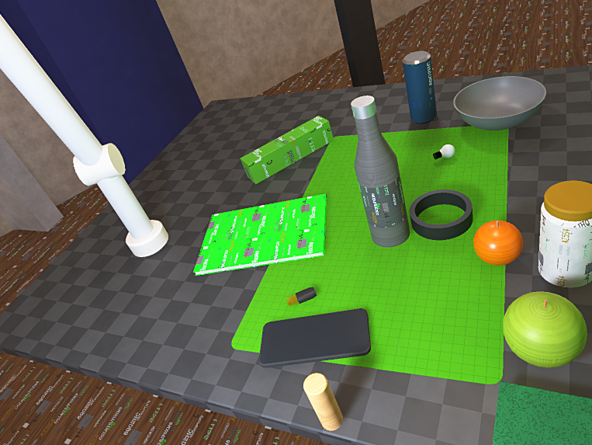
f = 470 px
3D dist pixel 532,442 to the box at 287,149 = 679 millimeters
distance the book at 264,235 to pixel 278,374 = 274 millimeters
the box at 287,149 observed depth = 964 millimeters
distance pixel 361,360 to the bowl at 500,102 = 620 millimeters
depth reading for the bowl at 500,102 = 922 millimeters
